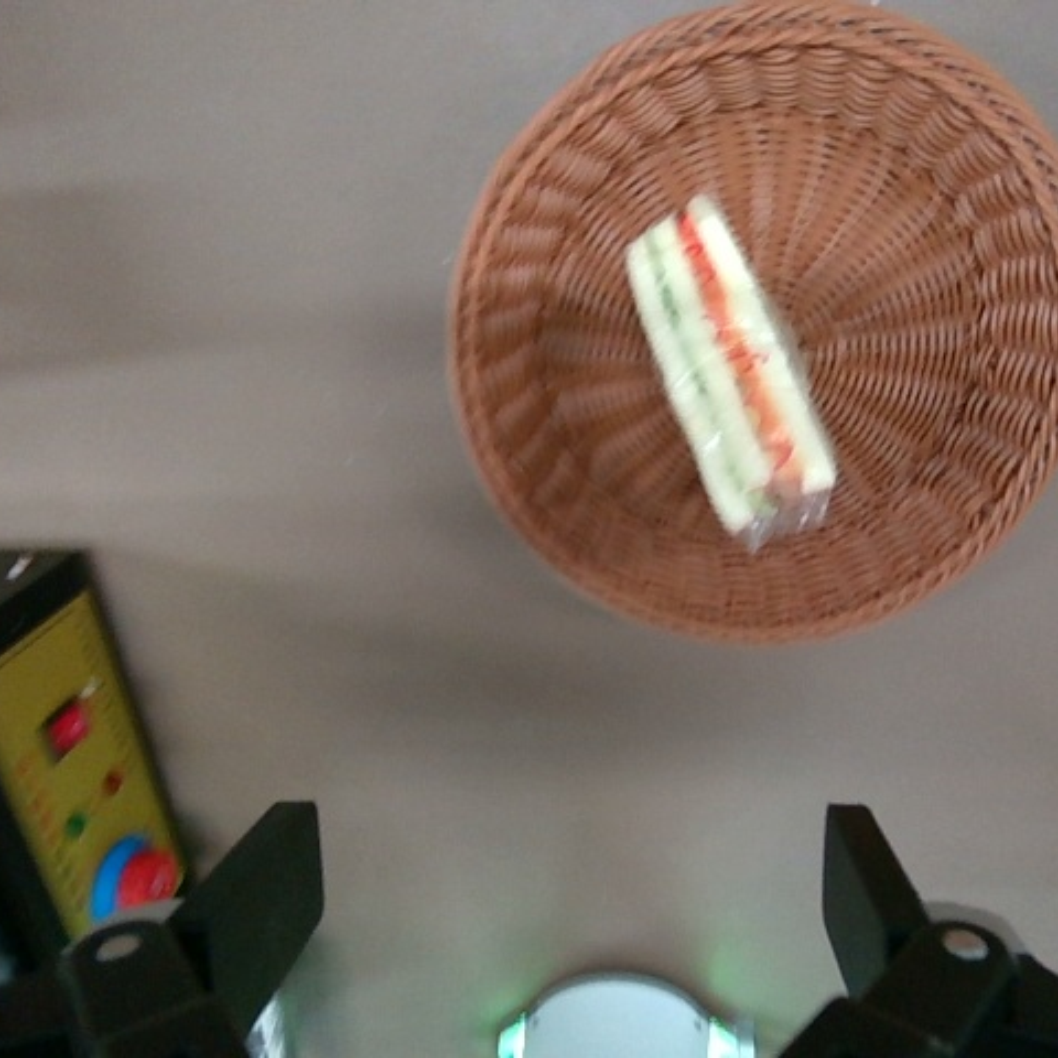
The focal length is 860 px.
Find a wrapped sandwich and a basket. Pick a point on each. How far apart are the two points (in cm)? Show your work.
Wrapped sandwich: at (730, 371), depth ≈ 35.4 cm
Basket: at (571, 519), depth ≈ 44.5 cm
Gap in the image plane ≈ 9.4 cm
Depth gap = 44.5 − 35.4 = 9.1 cm
Straight-line distance = √(gap in the image plane² + depth gap²) = √(9.4² + 9.1²) = 13.1 cm
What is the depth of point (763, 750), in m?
0.55
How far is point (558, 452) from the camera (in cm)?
44.7
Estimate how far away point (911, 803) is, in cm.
56.3
